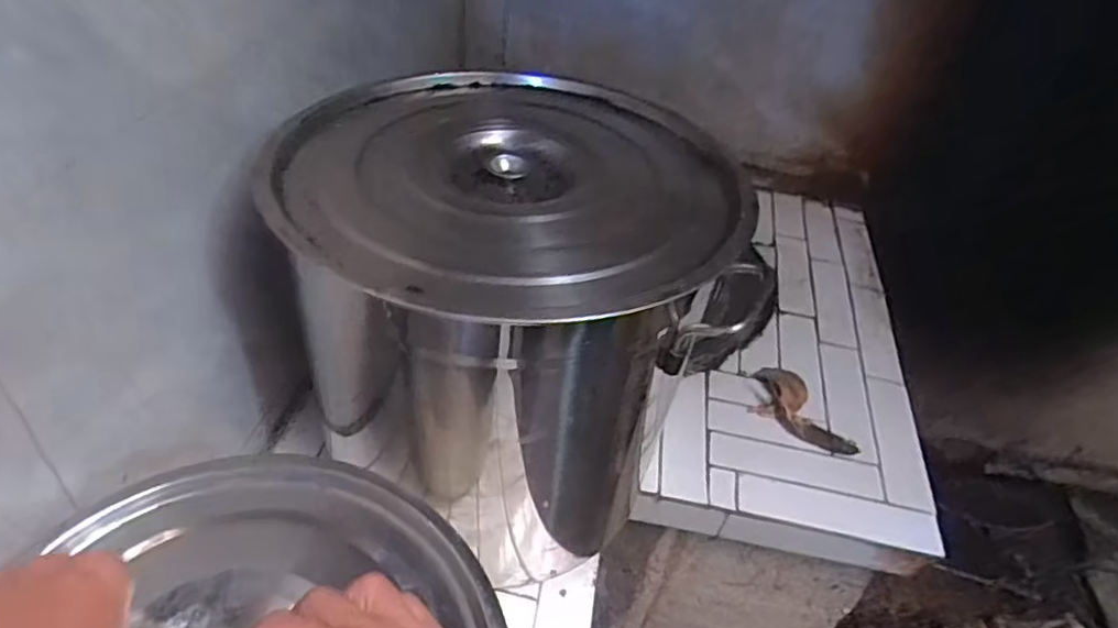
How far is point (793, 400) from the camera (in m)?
0.950
